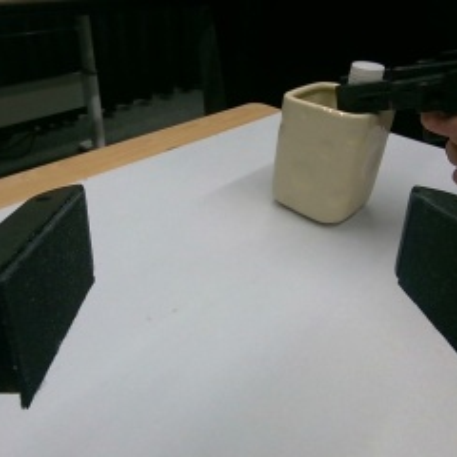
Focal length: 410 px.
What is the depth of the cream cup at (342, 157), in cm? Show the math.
True size: about 9.1 cm
Edges: (279, 139), (378, 168)
Size in the image = sqrt((378 - 279)^2 + (168 - 139)^2) = 103 px
Distance = focal length * true size / size in the image = 410 * 9.1 / 103 = 36.2 cm
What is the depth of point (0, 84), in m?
1.88
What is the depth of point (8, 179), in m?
0.48
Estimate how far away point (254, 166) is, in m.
0.49
